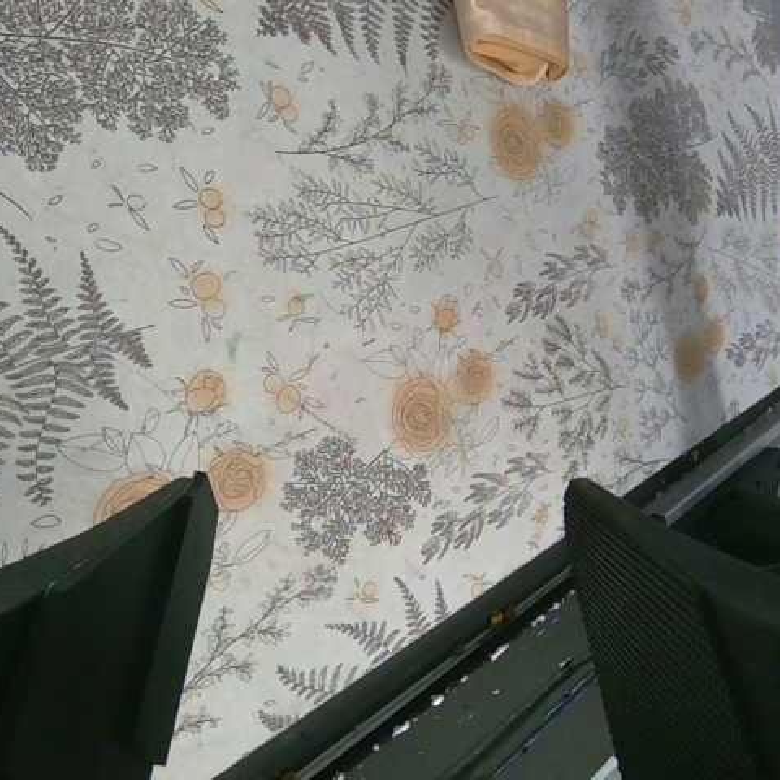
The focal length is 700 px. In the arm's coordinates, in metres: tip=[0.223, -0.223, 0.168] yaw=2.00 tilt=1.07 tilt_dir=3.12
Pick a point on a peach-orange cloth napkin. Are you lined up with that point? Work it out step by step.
Peach-orange cloth napkin: pixel (527, 57)
Spot straight below the gripper: (140, 457)
Gap right in the image ≈ 0.200 m
Gap up in the image ≈ 0.215 m
Image right, in the arm's axes = (cos(yaw), sin(yaw)) = (cos(2.00), sin(2.00)) = (-0.416, 0.909)
Image up, in the arm's axes = (-sin(yaw), cos(yaw)) = (-0.909, -0.416)
Move = gap right × image right + gap up × image up = 0.200 × (-0.416, 0.909) + 0.215 × (-0.909, -0.416) = (-0.279, 0.092) m
Target = tip + move = (0.223, -0.223) + (-0.279, 0.092) = (-0.056, -0.131) m
Length of the move = √((-0.279)² + 0.092²) = 0.294 m
Lined up (within 0.02 m)? 0.294 ≥ 0.02, so no
